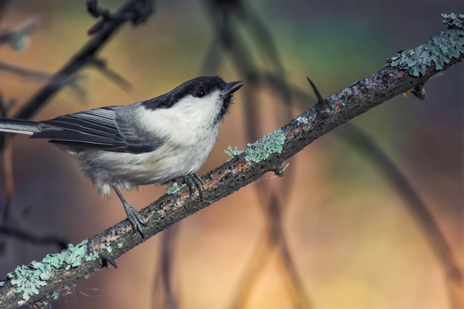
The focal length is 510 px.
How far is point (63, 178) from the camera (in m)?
0.339
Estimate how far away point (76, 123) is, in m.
0.282
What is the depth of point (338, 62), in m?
0.346
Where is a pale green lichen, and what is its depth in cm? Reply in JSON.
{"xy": [44, 270], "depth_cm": 23.1}
